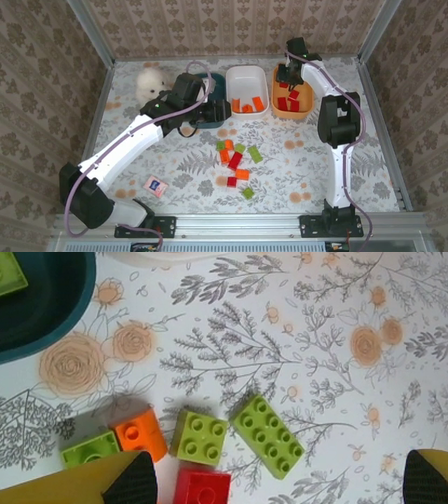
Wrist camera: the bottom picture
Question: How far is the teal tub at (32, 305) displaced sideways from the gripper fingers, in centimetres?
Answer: left 15.5 centimetres

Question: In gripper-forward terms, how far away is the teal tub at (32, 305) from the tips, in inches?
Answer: about 6.8 inches

